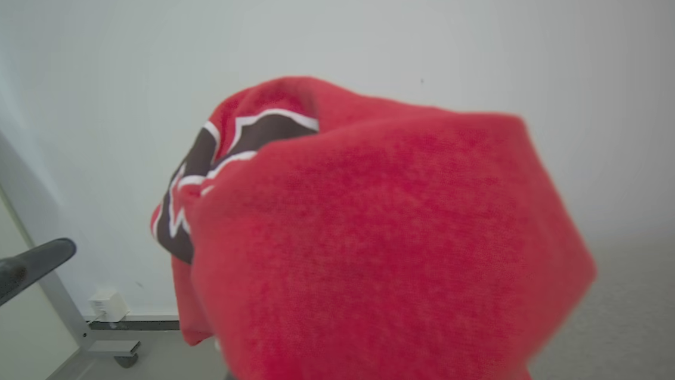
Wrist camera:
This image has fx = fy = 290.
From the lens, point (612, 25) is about 0.499 m away.
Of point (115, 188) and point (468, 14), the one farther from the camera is point (115, 188).
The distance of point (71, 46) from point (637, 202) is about 1.279 m.
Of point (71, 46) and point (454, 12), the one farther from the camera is point (71, 46).
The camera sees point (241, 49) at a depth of 0.606 m.
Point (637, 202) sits 0.583 m from the camera.
